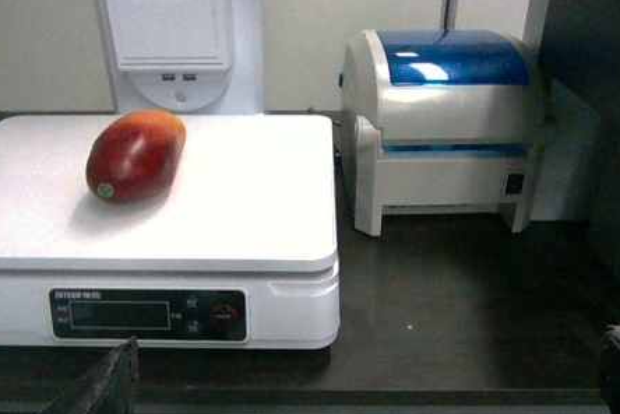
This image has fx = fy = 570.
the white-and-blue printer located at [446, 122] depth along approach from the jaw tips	407 millimeters
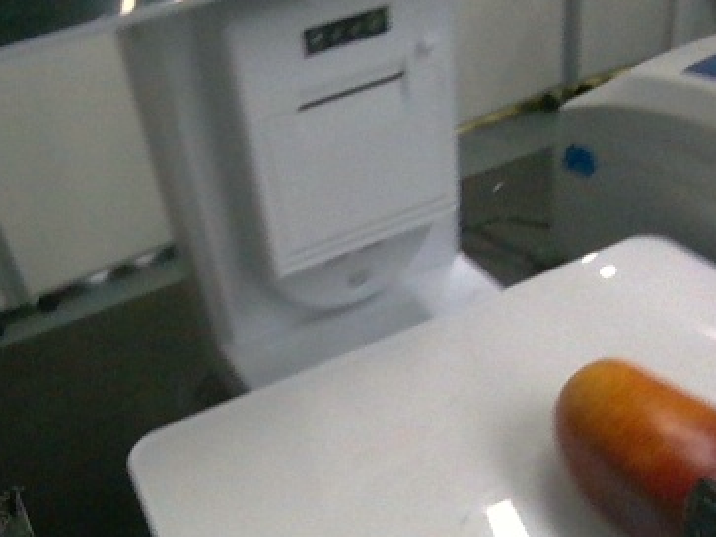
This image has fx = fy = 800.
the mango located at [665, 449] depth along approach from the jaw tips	164 millimeters
